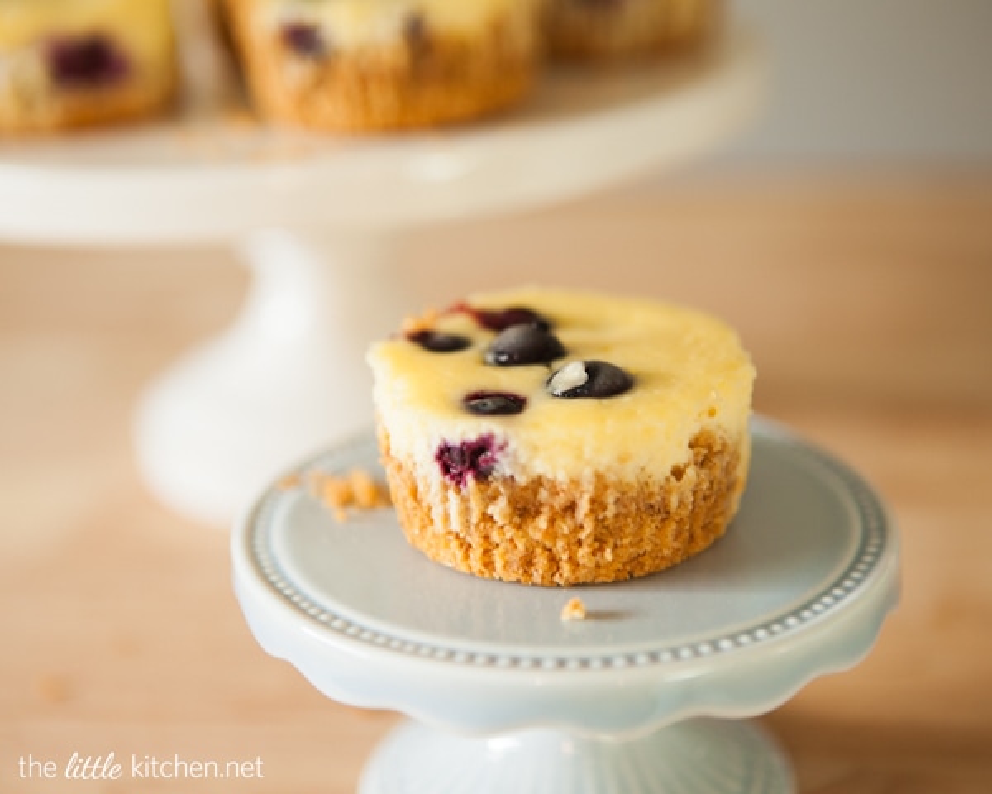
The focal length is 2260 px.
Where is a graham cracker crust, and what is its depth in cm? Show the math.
Position in the image: (574, 518)
Endpoints: (405, 531), (736, 508)
Apparent size = sqrt((736 - 405)^2 + (531 - 508)^2) = 332 px
Physical size: about 6.0 cm
Depth = focal length * physical size / apparent size = 2260 * 6.0 / 332 = 40.8 cm
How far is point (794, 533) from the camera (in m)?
0.423
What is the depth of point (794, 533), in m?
0.423
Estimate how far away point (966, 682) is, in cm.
49.8
